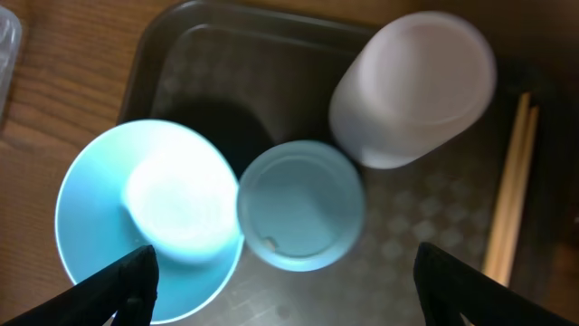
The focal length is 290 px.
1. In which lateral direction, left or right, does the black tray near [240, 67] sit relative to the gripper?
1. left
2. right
1
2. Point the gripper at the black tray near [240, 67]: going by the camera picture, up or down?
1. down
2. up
2
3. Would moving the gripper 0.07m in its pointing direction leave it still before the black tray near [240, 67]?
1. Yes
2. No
1
